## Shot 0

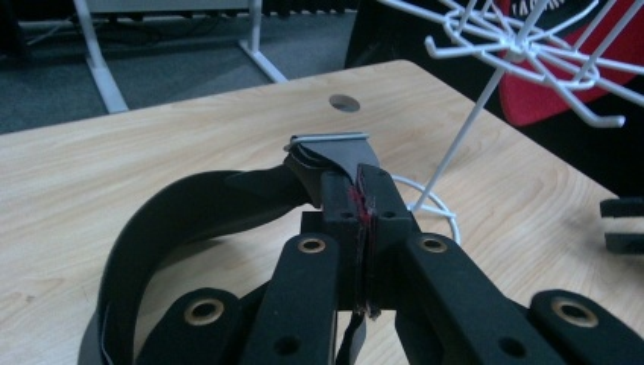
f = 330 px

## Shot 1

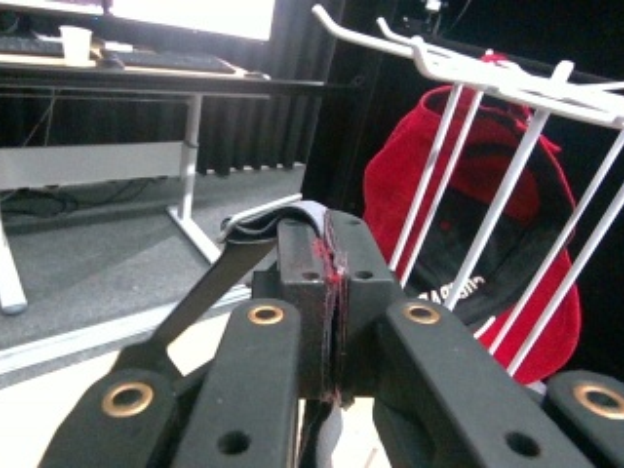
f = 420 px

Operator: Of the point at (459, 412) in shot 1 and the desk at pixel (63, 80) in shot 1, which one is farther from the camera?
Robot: desk at pixel (63, 80) in shot 1
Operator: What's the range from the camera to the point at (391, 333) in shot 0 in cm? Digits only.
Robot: 27.2
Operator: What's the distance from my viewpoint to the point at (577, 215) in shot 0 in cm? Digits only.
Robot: 43.3
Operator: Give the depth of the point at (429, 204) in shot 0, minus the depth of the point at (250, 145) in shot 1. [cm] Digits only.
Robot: -216.9
